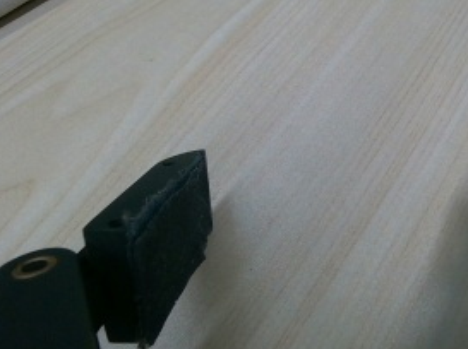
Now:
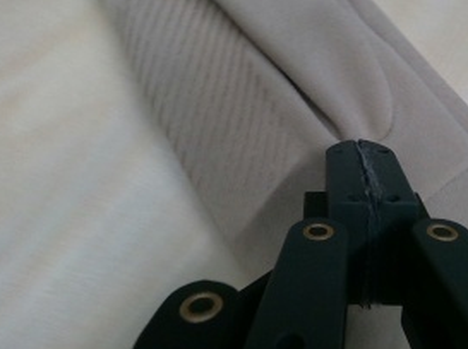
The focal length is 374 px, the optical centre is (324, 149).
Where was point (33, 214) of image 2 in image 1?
[72, 182]
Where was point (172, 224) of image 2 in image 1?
hidden
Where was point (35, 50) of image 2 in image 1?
[77, 48]
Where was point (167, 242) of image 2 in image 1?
hidden
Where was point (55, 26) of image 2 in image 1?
[95, 27]
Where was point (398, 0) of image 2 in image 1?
out of view
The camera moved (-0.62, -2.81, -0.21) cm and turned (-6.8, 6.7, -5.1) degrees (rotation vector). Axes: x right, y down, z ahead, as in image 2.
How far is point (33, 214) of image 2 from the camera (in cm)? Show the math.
Match in image 1: (72, 182)
Lens distortion: small
With the camera's turn undone = (72, 182) rotated by (6.8, -6.7, 5.1) degrees = (2, 112)
Parallax in y = 112 - 214 = -102 px
Pixels from centre = 112 - 149 = -37 px
Depth = (focal length · move down - pixels from centre · move ahead) / parallax = (374 · (-2.81) - (-37) · (-0.21)) / (-102) = (-1050.94 - 7.77) / (-102) = -1058.71 / (-102) = 10.4 cm
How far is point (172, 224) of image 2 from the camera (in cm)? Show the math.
Match in image 1: hidden, so can't triangulate
Depth ≈ 10.7 cm
